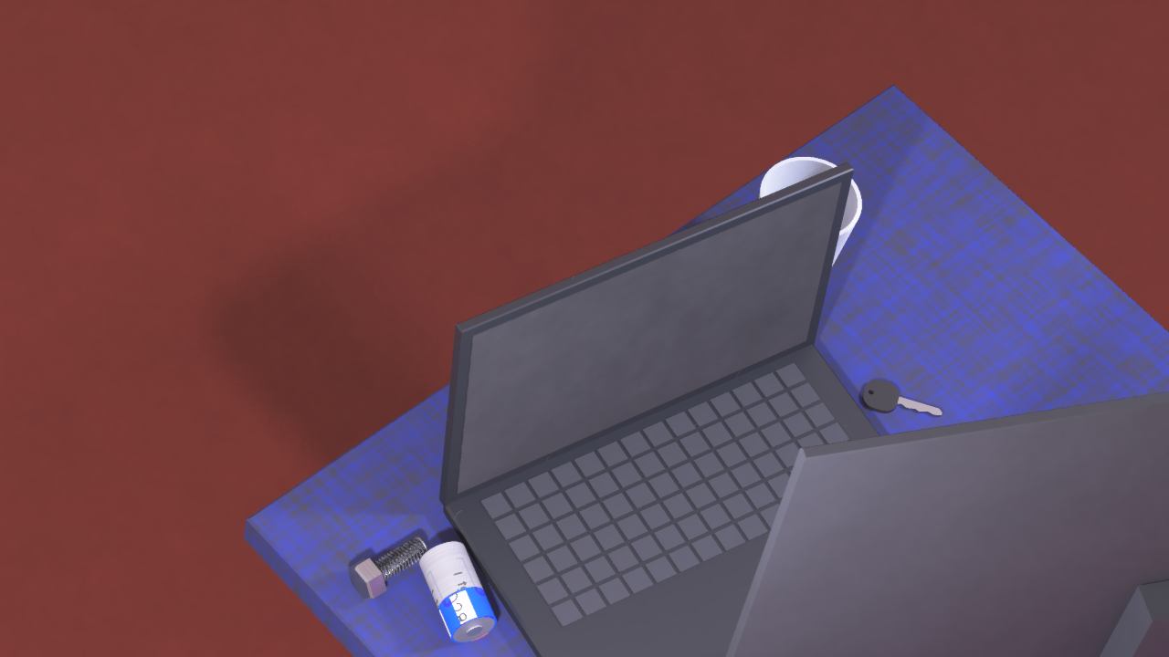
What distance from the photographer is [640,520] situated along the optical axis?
2.283 meters

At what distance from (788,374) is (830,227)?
0.448 feet

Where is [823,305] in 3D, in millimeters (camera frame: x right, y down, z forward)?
(176, -17, 2427)

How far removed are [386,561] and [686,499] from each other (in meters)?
0.219

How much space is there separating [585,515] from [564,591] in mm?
64

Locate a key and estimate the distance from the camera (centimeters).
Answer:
[891, 399], 238.3 centimeters

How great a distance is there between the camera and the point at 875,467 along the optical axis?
1781 mm

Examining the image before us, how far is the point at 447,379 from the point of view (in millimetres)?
3116

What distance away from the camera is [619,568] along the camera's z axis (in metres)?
2.259

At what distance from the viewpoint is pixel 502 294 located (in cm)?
318.1

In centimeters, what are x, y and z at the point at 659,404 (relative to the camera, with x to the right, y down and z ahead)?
(5.3, 5.4, 233.1)

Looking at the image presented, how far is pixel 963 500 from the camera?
1.840 meters

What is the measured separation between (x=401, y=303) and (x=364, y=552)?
923 mm

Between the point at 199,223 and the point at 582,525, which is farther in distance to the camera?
the point at 199,223

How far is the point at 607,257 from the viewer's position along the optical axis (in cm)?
322.3

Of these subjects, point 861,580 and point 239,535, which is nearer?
point 861,580

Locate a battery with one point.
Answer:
[458, 592]

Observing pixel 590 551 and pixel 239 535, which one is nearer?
pixel 590 551

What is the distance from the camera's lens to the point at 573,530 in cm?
227.1
